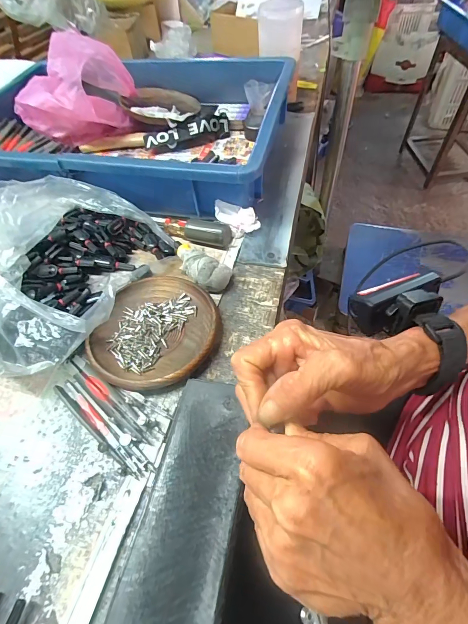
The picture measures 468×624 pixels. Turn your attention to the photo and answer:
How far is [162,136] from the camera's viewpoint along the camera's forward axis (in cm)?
47.4

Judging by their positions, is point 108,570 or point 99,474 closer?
point 108,570

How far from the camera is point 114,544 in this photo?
21.5 cm

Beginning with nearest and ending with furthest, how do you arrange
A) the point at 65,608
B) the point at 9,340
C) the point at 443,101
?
the point at 65,608, the point at 9,340, the point at 443,101

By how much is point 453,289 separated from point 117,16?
1.050 m

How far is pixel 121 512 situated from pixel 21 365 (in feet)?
0.463

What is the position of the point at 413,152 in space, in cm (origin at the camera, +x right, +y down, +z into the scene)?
(80.1, -71.1, 149.7)

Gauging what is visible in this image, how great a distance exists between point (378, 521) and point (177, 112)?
0.532 m

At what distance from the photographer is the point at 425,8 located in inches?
68.66

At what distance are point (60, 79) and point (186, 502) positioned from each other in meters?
0.562

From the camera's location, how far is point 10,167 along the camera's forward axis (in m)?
0.381

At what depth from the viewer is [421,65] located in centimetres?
175.2

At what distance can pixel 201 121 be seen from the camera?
46.7 cm

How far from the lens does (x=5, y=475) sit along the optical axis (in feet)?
0.818

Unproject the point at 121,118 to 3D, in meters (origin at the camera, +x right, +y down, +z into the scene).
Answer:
(-0.160, -0.275, 0.475)

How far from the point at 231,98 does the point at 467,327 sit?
47.0 cm

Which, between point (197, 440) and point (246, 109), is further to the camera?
point (246, 109)

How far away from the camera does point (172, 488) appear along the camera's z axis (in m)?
0.224

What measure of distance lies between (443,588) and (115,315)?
28.6cm

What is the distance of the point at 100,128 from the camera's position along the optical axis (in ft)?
1.593

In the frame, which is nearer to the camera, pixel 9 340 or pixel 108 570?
pixel 108 570

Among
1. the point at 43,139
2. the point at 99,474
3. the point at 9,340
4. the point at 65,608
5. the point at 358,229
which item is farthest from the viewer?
the point at 358,229

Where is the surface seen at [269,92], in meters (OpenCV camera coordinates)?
(0.049, -0.300, 0.457)
